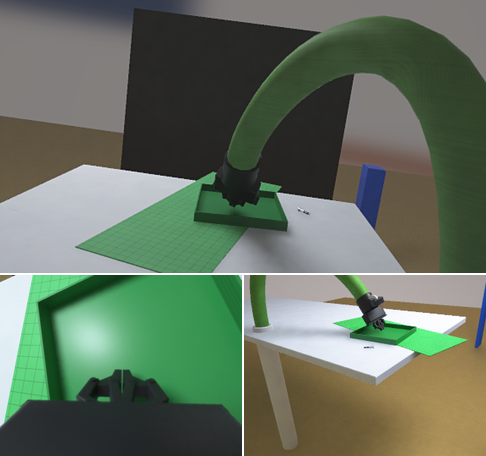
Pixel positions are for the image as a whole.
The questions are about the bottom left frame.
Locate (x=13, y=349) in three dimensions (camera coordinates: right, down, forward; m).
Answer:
(-0.162, -0.024, 0.161)

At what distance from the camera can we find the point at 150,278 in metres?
0.12

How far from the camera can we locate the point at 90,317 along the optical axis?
0.434 feet

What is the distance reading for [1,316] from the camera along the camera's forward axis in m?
0.17

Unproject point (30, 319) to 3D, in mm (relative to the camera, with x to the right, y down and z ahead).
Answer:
(-135, -70, 158)

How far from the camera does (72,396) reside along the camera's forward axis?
12.6 centimetres

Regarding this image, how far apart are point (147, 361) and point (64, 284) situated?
6.33 inches

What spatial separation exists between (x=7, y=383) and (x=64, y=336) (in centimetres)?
11.4

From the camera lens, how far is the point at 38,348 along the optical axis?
14.8 centimetres

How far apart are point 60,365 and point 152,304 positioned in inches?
5.06

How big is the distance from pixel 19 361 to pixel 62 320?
8.8cm

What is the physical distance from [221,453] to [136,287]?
14.7 centimetres

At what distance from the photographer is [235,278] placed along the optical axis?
87mm

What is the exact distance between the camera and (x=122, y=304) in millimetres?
125

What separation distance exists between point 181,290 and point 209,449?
0.443ft

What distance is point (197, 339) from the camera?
10.5 cm

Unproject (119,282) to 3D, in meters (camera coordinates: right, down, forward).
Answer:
(-0.002, -0.101, 0.129)

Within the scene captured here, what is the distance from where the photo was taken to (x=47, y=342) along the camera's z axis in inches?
5.05
